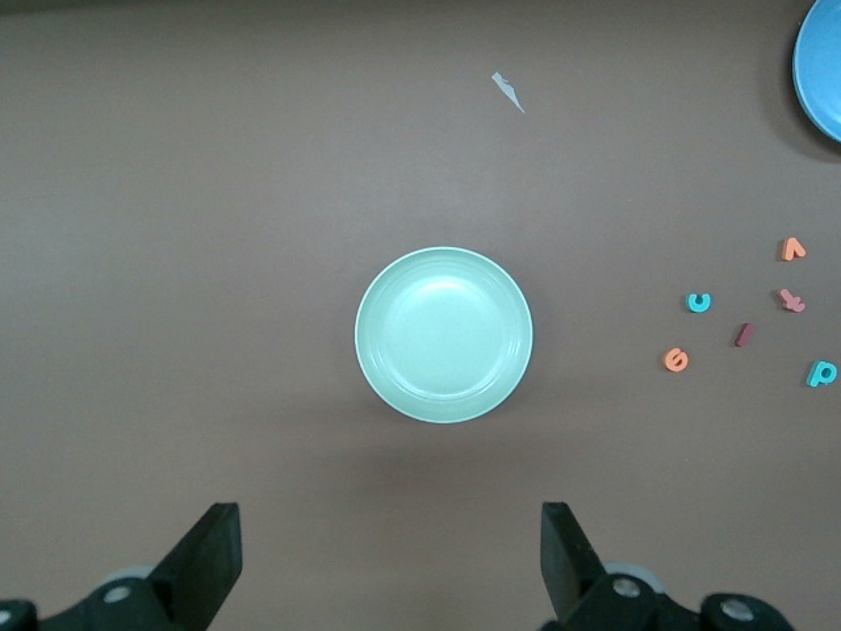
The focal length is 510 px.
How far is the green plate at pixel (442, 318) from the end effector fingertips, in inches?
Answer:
16.6 in.
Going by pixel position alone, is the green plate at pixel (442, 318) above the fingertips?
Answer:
Yes.
